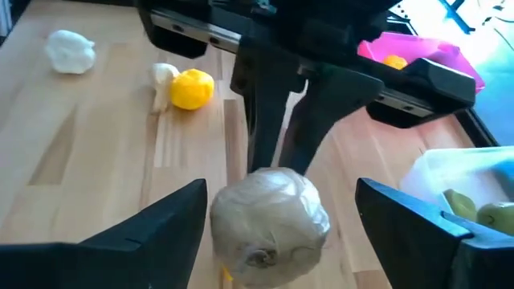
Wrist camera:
Operator: Which way, leftward or rightward in the camera's view, must the yellow lemon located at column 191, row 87 be slid to knock into the off-white garlic bulb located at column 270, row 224?
Robot: rightward
Operator: If you subtract the horizontal image position of the off-white garlic bulb from that of the yellow lemon, measured from the left edge, is the result positive?
Robot: no
Operator: With only the camera's flash as light, would the yellow lemon receive less flash light than the off-white garlic bulb?
Robot: yes
Operator: Towing the yellow lemon and the off-white garlic bulb away from the lens together, is the off-white garlic bulb the trailing one?
Robot: yes
